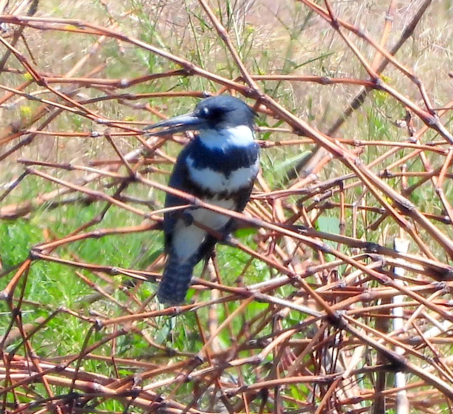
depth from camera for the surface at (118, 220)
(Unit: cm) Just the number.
119.7
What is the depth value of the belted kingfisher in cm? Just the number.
97.3
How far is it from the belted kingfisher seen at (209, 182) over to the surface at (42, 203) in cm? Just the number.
15.5
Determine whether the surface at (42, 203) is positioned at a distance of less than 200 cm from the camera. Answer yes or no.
Yes.
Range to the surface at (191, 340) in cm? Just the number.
104.0
